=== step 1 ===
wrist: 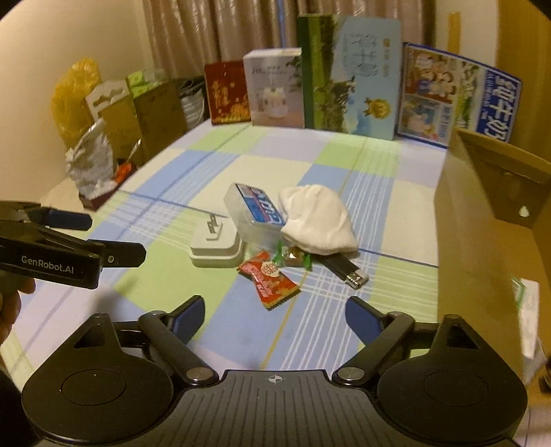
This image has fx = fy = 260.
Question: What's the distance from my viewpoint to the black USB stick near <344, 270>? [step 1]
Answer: 0.274m

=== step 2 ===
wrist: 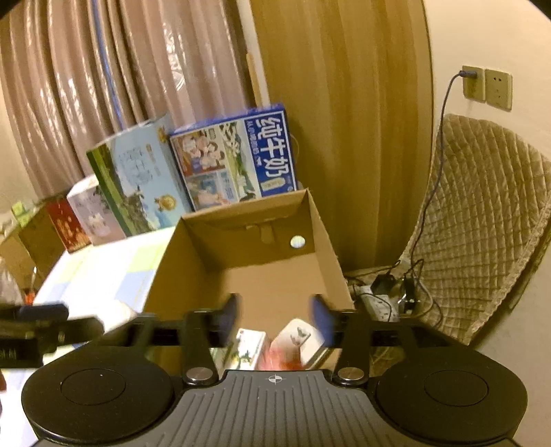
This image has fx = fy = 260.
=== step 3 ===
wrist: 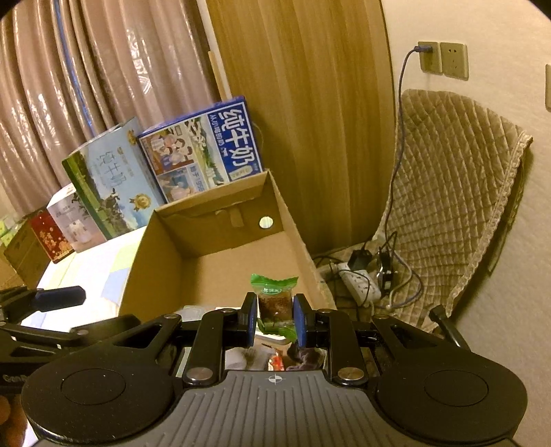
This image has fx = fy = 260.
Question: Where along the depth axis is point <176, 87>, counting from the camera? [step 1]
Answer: 1.174m

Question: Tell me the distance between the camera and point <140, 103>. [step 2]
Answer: 1.204m

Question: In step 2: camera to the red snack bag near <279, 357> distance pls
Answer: 0.285m

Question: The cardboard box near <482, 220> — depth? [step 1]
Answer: 0.153m

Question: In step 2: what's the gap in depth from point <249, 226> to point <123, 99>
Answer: 0.714m

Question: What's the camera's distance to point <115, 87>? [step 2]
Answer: 1.074m

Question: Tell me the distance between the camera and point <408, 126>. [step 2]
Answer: 0.658m

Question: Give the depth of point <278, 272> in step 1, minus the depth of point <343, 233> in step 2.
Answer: -0.586m

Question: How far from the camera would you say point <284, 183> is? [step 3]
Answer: 0.796m

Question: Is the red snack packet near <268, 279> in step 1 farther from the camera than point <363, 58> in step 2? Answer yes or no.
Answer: No

